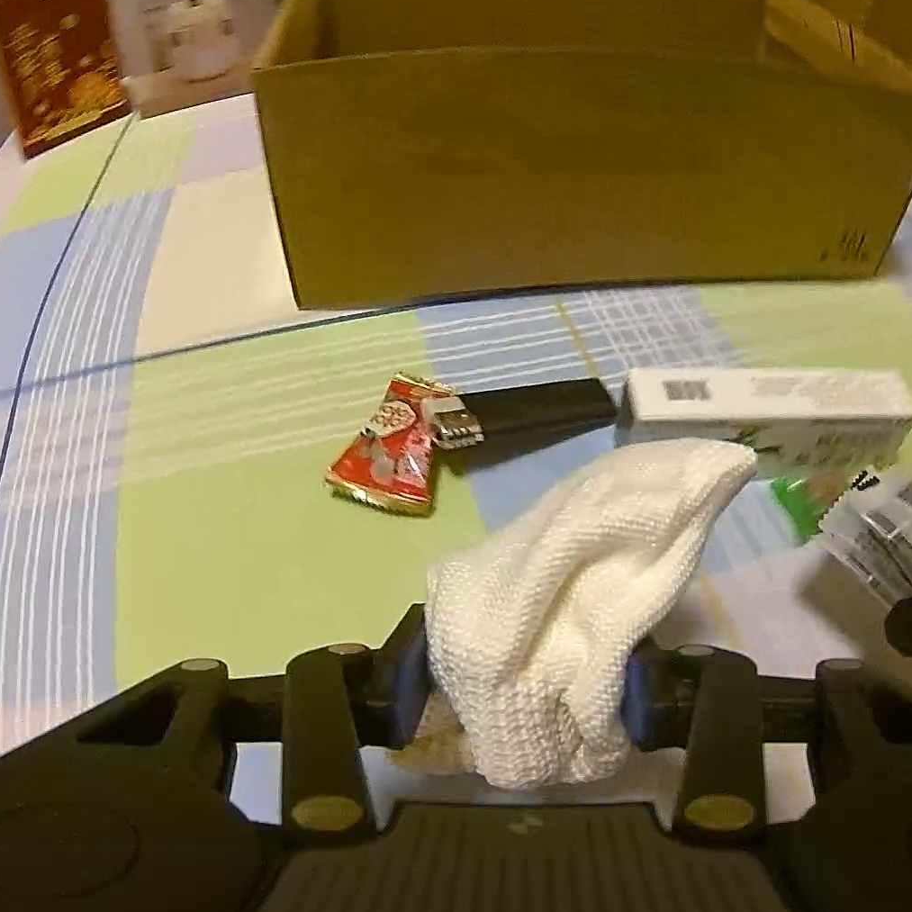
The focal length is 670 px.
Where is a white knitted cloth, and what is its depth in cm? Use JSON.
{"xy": [534, 616], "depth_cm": 11.9}
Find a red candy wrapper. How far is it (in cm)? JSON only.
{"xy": [384, 469], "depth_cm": 24.5}
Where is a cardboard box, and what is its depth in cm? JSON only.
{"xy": [469, 124], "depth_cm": 24.7}
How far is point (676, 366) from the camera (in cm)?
30.8
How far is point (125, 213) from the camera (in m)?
0.365
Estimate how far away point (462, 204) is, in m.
0.280
